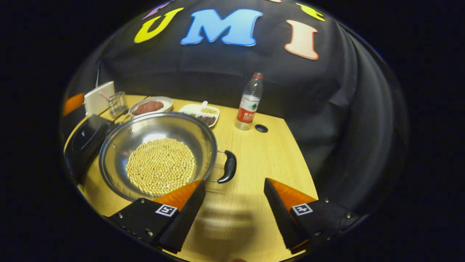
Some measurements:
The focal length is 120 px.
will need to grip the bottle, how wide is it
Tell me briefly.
The bottle: about 5.7 cm.
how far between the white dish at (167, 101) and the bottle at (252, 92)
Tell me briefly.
They're about 39.2 cm apart.
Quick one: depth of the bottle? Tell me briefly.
33.2 cm, roughly.
